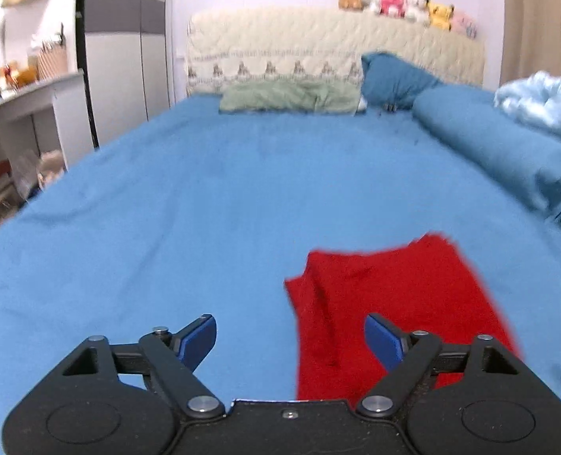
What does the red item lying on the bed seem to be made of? Fabric
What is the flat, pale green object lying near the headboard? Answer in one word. Pillow
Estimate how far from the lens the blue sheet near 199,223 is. 43.7 centimeters.
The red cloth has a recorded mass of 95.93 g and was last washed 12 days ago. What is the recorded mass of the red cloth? The recorded mass of the red cloth is 95.93 g.
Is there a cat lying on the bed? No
